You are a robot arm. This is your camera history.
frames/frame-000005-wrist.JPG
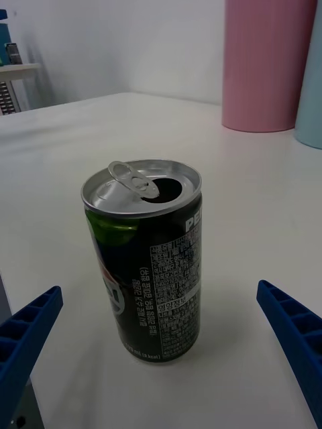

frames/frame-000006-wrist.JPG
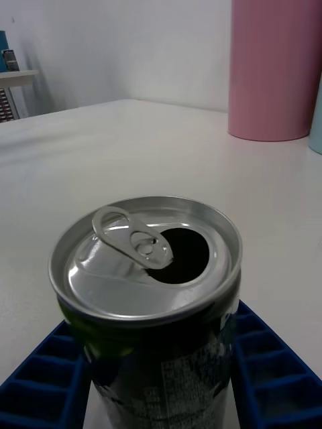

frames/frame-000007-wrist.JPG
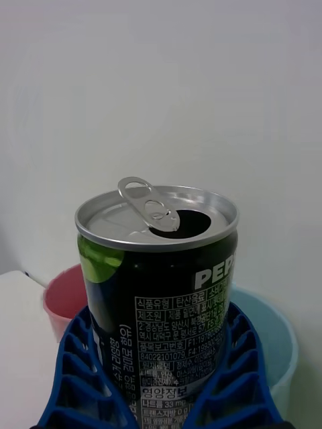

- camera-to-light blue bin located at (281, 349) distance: 262 mm
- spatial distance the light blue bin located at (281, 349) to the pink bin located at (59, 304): 295 mm
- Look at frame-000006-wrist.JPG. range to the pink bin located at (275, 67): 392 mm
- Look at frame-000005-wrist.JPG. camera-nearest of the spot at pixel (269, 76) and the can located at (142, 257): the can located at (142, 257)
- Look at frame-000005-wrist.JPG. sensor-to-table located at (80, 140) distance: 535 mm
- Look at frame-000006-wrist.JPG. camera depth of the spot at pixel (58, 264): 71 mm
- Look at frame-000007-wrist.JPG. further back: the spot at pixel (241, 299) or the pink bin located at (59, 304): the pink bin located at (59, 304)
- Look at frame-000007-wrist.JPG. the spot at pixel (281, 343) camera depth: 265 mm
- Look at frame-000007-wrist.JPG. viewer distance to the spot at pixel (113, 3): 328 mm
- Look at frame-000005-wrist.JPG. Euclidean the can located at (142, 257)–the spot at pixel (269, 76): 458 mm
